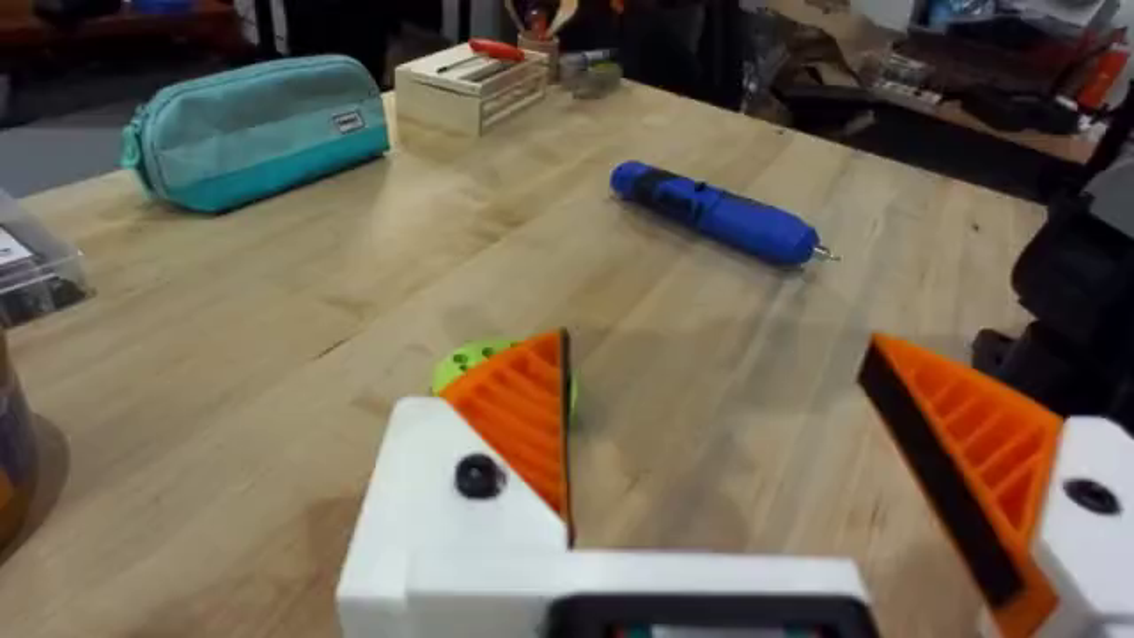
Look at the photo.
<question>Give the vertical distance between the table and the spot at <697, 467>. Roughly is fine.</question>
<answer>It's 0 cm up.</answer>
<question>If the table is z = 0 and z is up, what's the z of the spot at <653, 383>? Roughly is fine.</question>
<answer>It's 0 cm up.</answer>
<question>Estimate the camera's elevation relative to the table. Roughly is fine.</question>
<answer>It's 28 cm up.</answer>
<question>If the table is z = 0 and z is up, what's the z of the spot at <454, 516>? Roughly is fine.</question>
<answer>It's 20 cm up.</answer>
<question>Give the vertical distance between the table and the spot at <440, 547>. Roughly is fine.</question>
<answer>It's 20 cm up.</answer>
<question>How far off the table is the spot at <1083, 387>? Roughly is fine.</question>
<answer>Its height is 7 cm.</answer>
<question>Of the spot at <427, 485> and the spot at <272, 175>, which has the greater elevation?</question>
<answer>The spot at <427, 485> is higher.</answer>
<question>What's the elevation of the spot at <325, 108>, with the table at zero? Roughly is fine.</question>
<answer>It's 6 cm up.</answer>
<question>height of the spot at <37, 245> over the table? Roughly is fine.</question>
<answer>It's 3 cm up.</answer>
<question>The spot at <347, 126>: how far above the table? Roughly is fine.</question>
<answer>Its height is 4 cm.</answer>
